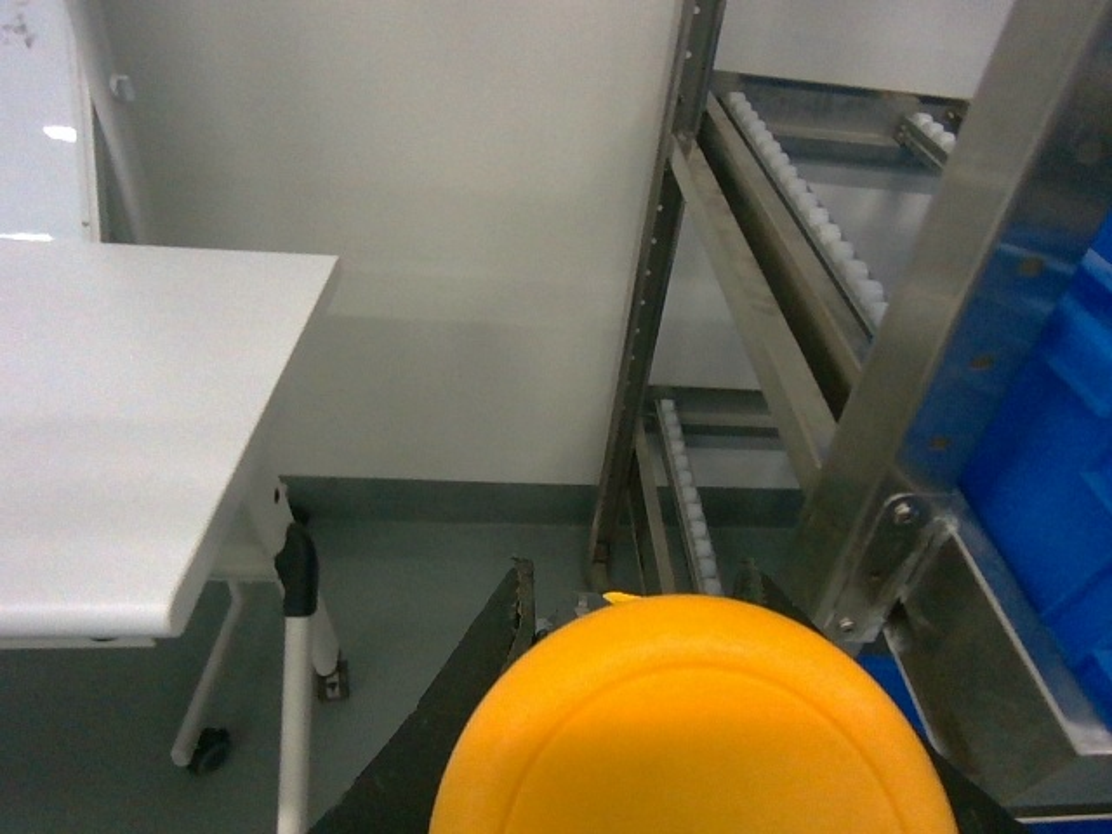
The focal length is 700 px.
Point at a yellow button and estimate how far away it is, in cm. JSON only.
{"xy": [695, 721], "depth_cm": 6.4}
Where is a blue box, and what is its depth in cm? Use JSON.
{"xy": [1043, 469], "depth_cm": 37.0}
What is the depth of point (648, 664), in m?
0.067
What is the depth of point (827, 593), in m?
0.443
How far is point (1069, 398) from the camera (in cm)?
34.8
